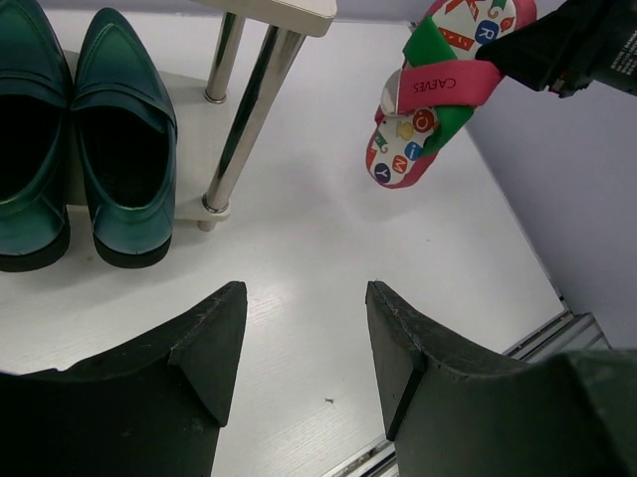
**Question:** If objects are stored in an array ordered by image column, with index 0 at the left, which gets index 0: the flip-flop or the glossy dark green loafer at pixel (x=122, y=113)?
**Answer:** the glossy dark green loafer

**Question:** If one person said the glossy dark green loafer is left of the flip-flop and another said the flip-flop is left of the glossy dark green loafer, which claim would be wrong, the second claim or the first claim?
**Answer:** the second claim

